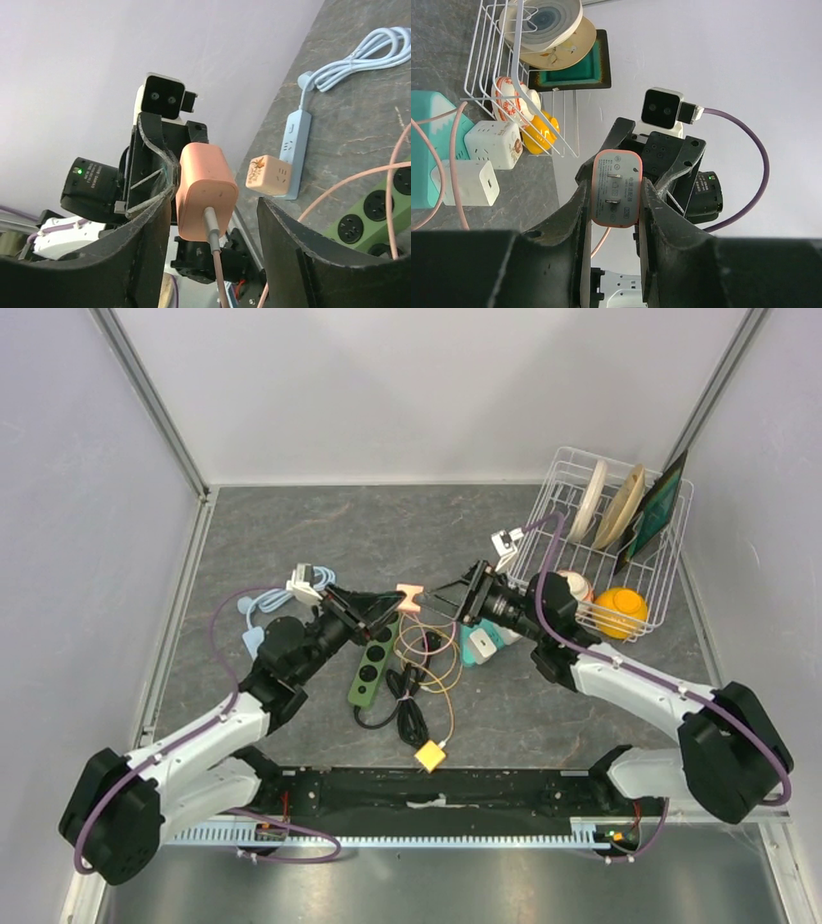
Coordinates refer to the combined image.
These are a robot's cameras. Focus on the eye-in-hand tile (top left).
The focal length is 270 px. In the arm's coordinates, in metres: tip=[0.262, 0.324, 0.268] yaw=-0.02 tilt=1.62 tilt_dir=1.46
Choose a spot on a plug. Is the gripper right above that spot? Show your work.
Plug: at (205, 189)
Where the gripper would land: (214, 202)
Gap right in the picture ≈ 0.010 m (as if seen from straight overhead; perspective puts the point's pixel left of the landing spot)
Gap up in the picture ≈ -0.003 m
Picture right, in the arm's axes = (cos(yaw), sin(yaw)) = (cos(-0.02), sin(-0.02)) = (1.000, -0.020)
Picture up, in the arm's axes = (-sin(yaw), cos(yaw)) = (0.020, 1.000)
Move = gap right × picture right + gap up × picture up = 0.010 × (1.000, -0.020) + (-0.003) × (0.020, 1.000) = (0.010, -0.003) m
Target = tip + move = (0.262, 0.324) + (0.010, -0.003) = (0.272, 0.321) m
Distance to move = √(0.010² + (-0.003)²) = 0.010 m
Lined up (within 0.02 m)? 0.010 < 0.02, so yes
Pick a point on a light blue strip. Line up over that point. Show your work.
Light blue strip: at (295, 154)
Where the gripper would land: (214, 202)
Gap right in the picture ≈ -0.108 m (as if seen from straight overhead; perspective puts the point's pixel right of the landing spot)
Gap up in the picture ≈ 0.274 m
Picture right, in the arm's axes = (cos(yaw), sin(yaw)) = (cos(-0.02), sin(-0.02)) = (1.000, -0.020)
Picture up, in the arm's axes = (-sin(yaw), cos(yaw)) = (0.020, 1.000)
Move = gap right × picture right + gap up × picture up = -0.108 × (1.000, -0.020) + 0.274 × (0.020, 1.000) = (-0.103, 0.276) m
Target = tip + move = (0.262, 0.324) + (-0.103, 0.276) = (0.159, 0.600) m
Distance to move = √((-0.103)² + 0.276²) = 0.295 m
Lined up to begin with (within 0.02 m)? 0.295 ≥ 0.02, so no
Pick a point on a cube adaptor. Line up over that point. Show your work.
Cube adaptor: at (270, 176)
Where the gripper would land: (214, 202)
Gap right in the picture ≈ -0.136 m (as if seen from straight overhead; perspective puts the point's pixel right of the landing spot)
Gap up in the picture ≈ 0.222 m
Picture right, in the arm's axes = (cos(yaw), sin(yaw)) = (cos(-0.02), sin(-0.02)) = (1.000, -0.020)
Picture up, in the arm's axes = (-sin(yaw), cos(yaw)) = (0.020, 1.000)
Move = gap right × picture right + gap up × picture up = -0.136 × (1.000, -0.020) + 0.222 × (0.020, 1.000) = (-0.132, 0.225) m
Target = tip + move = (0.262, 0.324) + (-0.132, 0.225) = (0.130, 0.549) m
Distance to move = √((-0.132)² + 0.225²) = 0.261 m
Lined up to begin with (within 0.02 m)? 0.261 ≥ 0.02, so no
